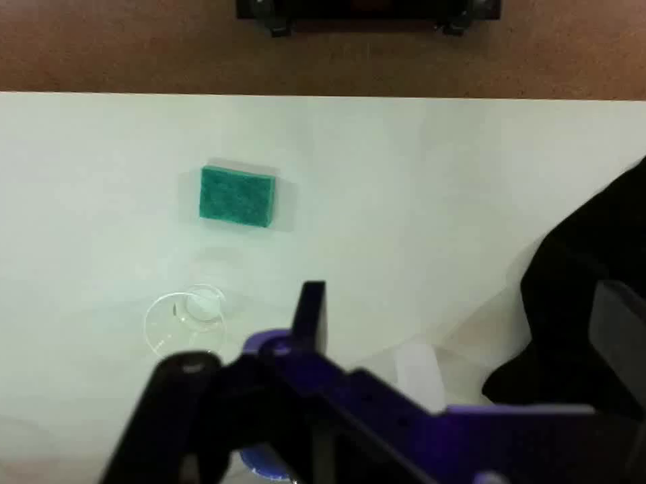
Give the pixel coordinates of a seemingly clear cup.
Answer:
(186, 323)

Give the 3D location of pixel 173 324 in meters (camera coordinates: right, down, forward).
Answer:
(-0.193, 0.108, 0.664)

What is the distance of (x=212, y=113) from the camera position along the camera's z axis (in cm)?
58.1

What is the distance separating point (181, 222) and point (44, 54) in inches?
38.49

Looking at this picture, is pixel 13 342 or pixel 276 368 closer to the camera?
pixel 276 368

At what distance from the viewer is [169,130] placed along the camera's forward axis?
0.590 m

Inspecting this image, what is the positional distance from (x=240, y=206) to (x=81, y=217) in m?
0.201

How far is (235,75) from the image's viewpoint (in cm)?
128.1

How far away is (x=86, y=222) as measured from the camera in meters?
0.632

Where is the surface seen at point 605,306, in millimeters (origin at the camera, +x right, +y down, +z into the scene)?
(87, 20, 145)

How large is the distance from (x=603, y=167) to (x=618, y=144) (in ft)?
0.099

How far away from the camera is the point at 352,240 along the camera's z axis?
2.013 feet

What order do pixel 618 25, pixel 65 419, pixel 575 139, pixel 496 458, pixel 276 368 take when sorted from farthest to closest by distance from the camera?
pixel 618 25, pixel 65 419, pixel 575 139, pixel 276 368, pixel 496 458

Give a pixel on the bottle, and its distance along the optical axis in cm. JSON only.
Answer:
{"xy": [418, 376], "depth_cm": 57.2}

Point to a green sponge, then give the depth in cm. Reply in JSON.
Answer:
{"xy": [237, 197], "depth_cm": 59.0}

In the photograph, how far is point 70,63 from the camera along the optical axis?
1.313 m

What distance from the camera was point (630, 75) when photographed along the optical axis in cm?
119.2

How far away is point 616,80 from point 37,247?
129.6 cm

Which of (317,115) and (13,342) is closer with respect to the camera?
(317,115)

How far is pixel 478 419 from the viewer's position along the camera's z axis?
92 millimetres
